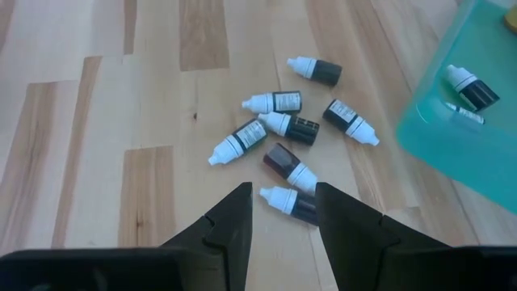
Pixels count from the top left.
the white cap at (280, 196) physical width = 1.4 cm
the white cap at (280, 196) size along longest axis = 2.5 cm
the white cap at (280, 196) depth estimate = 18.1 cm
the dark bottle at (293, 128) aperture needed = 1.6 cm
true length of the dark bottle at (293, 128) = 4.8 cm
